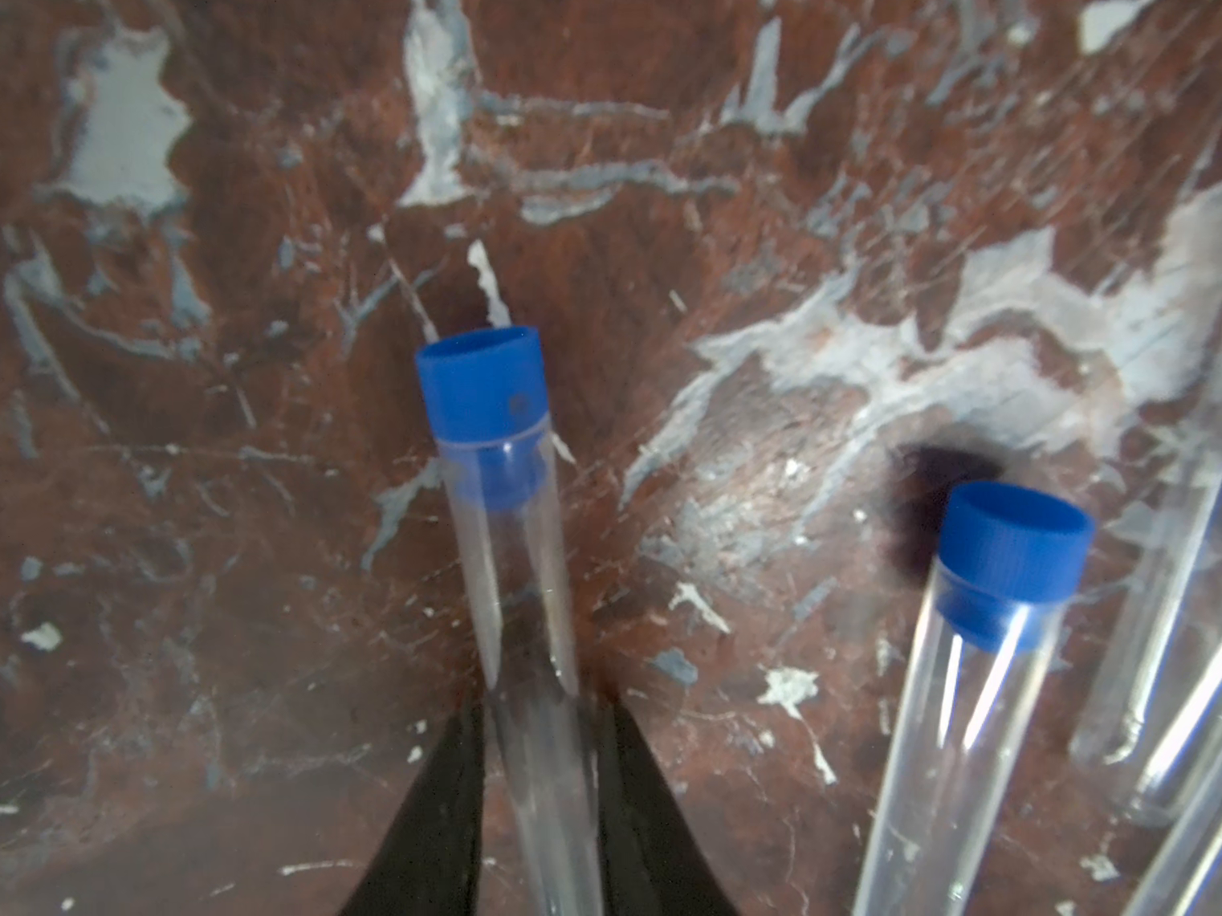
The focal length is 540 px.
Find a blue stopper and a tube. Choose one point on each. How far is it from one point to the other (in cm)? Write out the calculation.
Blue stopper: at (1015, 543), depth: about 7.0 cm
Tube: at (1180, 697), depth: about 9.4 cm
Offset across the image: about 5.8 cm
Depth offset = 9.4 - 7.0 = 2.4 cm
Distance = sqrt(offset across the image^2 + depth offset^2) = sqrt(5.8^2 + 2.4^2) = 6.3 cm
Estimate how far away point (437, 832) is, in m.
0.07
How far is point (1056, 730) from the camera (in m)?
0.10
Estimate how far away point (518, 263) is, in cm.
7.2
